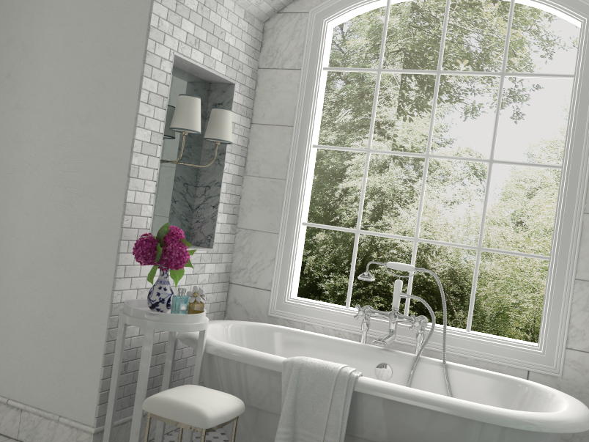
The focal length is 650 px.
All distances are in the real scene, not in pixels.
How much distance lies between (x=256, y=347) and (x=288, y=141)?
137 centimetres

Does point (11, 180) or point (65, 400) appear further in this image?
point (11, 180)

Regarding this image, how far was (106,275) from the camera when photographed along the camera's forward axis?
3420 millimetres

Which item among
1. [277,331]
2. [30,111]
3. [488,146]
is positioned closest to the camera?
[30,111]

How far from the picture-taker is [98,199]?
11.4 ft

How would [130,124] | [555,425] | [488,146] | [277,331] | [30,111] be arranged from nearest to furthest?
[555,425] → [130,124] → [30,111] → [277,331] → [488,146]

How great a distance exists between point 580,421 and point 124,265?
2313 millimetres

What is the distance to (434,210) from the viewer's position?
905 centimetres

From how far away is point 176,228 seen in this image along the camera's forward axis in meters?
3.34

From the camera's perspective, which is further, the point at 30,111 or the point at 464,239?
the point at 464,239

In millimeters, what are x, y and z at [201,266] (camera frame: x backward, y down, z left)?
(-4147, 290, 593)

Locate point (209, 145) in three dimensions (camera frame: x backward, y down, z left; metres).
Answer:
(-4.29, -0.50, 0.57)

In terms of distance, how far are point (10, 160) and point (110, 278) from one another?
101cm

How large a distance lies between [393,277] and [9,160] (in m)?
6.39

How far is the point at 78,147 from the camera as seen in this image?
3.54m

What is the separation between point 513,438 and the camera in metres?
2.78

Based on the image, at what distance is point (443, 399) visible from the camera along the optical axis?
281cm

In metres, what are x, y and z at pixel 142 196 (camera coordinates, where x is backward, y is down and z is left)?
(-3.51, -0.14, 0.82)

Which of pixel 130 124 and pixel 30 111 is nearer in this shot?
pixel 130 124

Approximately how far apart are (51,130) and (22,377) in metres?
1.39

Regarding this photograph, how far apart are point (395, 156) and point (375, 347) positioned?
19.2ft

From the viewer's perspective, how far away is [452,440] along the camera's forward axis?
2836 mm

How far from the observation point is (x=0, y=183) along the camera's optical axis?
148 inches
